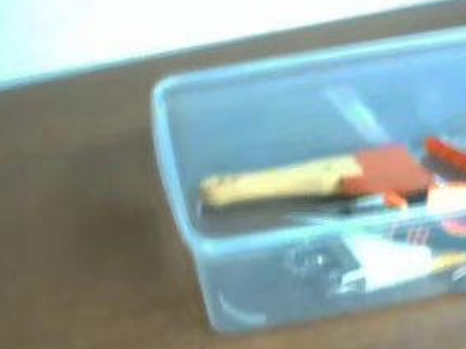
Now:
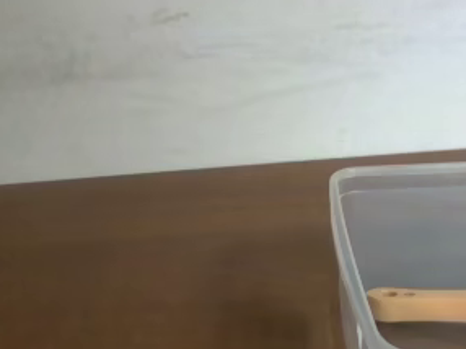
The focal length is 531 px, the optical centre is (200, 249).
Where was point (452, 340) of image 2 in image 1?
[270, 210]
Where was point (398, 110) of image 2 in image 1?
out of view
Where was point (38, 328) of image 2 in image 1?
out of view
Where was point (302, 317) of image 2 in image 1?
[150, 210]
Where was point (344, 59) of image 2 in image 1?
out of view
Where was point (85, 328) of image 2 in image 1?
out of view
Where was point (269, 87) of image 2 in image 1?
out of view
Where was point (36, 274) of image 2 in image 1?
out of view
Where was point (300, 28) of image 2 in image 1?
out of view
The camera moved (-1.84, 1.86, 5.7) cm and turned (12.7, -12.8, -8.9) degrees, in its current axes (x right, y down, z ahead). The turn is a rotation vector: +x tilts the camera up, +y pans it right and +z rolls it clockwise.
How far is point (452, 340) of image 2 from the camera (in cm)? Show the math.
Match in image 1: (270, 210)
Lens distortion: small
Without the rotation = (270, 210) rotated by (-12.7, 12.8, 8.9) degrees = (394, 351)
Shift in x = 394 - 452 = -58 px
Pixels from centre = 394 - 200 = 194 px
Depth = (focal length * move right - pixels from centre * move ahead) / shift = (531 * (-1.84) - 194 * 5.7) / (-58) = (-977.04 - 1105.8) / (-58) = -2082.84 / (-58) = 35.9 cm
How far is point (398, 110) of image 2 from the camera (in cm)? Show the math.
Match in image 1: out of view, so can't triangulate
Estimated depth: about 59.5 cm
